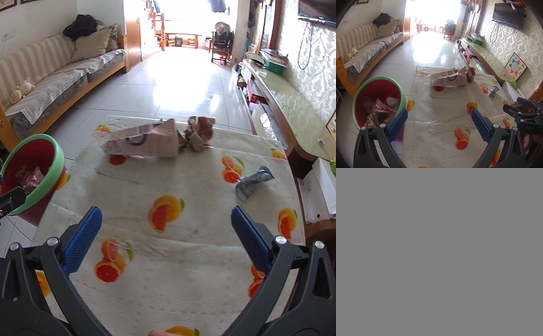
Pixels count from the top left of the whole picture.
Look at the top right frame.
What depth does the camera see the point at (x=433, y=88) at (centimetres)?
32.0 centimetres

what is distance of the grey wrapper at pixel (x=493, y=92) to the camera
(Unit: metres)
0.335 metres

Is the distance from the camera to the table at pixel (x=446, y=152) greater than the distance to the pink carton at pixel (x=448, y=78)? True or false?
false

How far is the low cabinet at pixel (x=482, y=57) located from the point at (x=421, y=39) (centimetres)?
223.5 centimetres

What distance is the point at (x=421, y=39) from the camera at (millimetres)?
2312 millimetres

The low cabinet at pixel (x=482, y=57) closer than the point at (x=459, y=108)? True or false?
false

